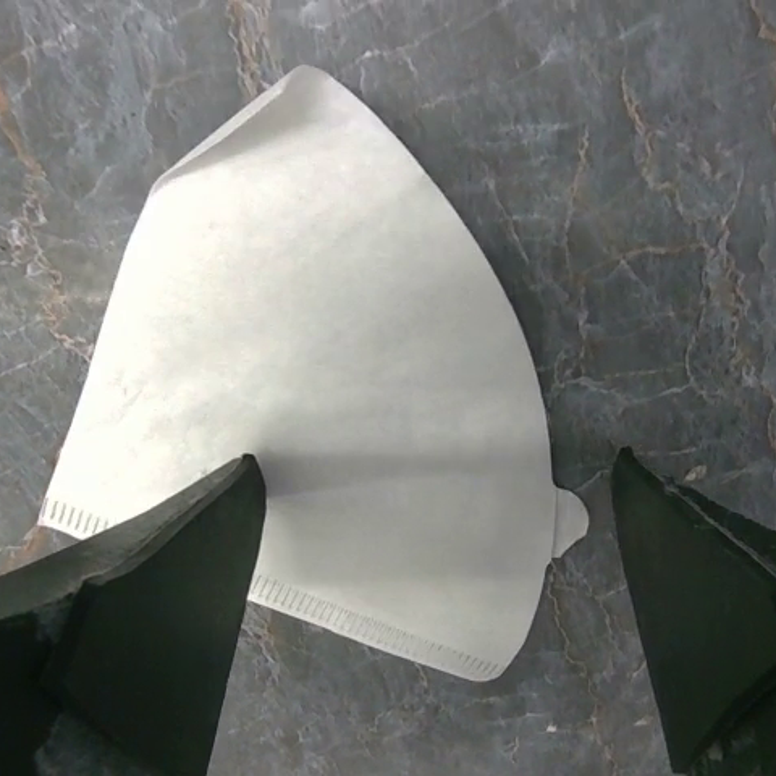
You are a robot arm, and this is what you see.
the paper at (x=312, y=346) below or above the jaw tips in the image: Above.
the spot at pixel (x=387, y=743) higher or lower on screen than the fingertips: Lower.
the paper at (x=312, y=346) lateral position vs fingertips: Left by 25 millimetres.
